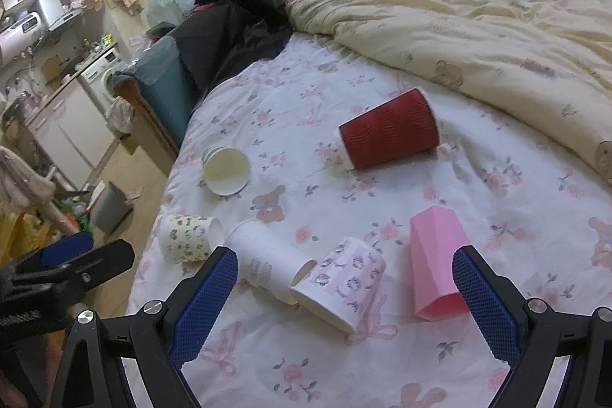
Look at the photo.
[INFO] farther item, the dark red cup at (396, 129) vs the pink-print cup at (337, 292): the dark red cup
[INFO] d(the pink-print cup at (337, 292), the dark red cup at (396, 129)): 220 millimetres
